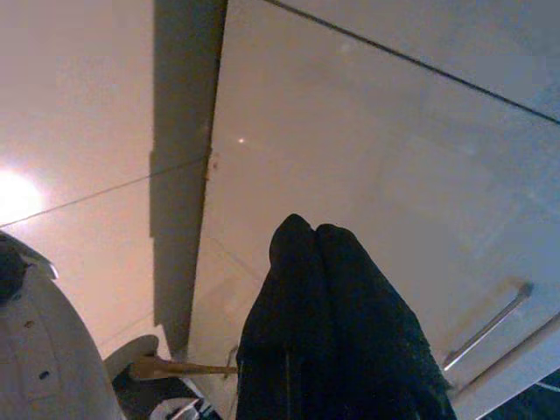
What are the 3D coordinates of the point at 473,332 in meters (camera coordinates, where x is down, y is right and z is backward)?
(0.192, 0.298, -0.556)

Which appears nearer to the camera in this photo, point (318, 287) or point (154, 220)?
point (318, 287)

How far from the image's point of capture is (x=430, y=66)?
468 millimetres

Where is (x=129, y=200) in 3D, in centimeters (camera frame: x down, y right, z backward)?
(-2.1, -35.9, -82.3)

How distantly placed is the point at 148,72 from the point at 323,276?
2.340ft

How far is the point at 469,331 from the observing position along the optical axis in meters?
0.56

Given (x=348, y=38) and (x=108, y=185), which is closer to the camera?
(x=348, y=38)

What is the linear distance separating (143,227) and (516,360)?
0.82 m

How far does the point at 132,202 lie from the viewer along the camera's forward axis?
2.736ft

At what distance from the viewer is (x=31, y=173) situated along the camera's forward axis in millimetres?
606

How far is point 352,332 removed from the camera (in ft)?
0.20

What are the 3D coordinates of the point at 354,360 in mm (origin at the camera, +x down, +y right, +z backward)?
(25, 12, -59)

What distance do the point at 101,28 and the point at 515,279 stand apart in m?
0.73

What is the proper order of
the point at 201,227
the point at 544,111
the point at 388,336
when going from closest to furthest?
the point at 388,336, the point at 544,111, the point at 201,227

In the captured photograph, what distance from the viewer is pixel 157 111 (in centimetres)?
73.6

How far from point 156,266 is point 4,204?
18.82 inches

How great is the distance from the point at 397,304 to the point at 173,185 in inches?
35.27

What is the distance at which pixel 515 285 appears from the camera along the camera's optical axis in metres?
0.49

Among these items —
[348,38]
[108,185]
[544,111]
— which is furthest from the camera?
[108,185]

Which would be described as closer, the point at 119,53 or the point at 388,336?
the point at 388,336

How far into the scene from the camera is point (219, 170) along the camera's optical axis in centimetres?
88.7

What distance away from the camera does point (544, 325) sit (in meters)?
0.48

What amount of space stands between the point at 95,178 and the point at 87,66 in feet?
0.75
